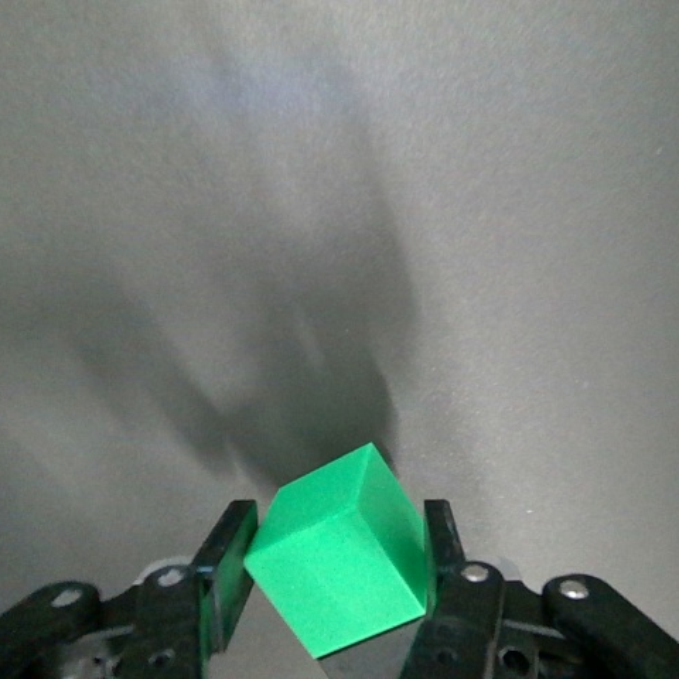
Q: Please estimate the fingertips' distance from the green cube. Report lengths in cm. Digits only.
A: 3.2
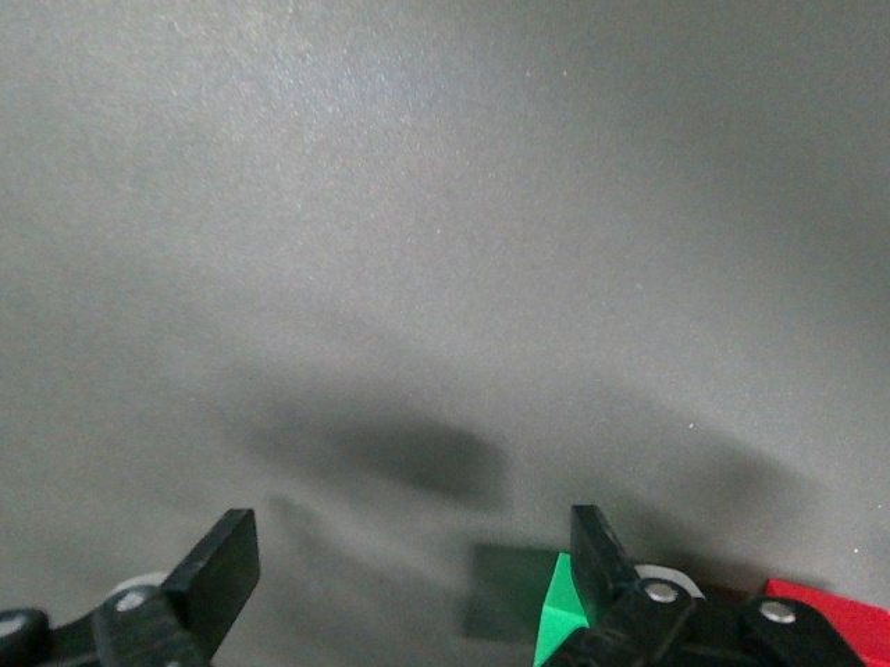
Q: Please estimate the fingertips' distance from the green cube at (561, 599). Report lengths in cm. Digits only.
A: 4.6
